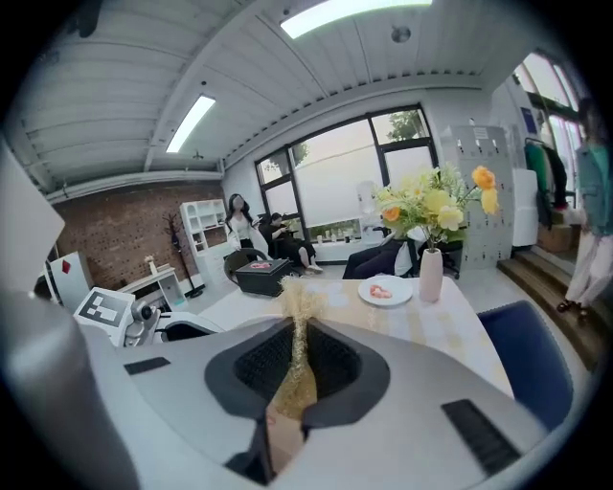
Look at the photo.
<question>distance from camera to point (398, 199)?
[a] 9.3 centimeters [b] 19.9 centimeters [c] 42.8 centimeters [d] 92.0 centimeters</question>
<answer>b</answer>
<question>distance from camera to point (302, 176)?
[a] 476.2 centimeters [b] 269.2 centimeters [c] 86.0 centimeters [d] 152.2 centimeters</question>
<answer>b</answer>
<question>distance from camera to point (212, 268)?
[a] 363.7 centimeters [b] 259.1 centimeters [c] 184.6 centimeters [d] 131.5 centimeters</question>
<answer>b</answer>
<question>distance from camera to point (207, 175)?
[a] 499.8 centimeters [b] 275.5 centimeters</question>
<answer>b</answer>
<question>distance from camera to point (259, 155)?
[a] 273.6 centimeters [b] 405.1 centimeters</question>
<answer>a</answer>
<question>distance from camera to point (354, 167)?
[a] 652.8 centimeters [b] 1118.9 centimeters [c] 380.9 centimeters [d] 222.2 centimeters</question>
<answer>d</answer>
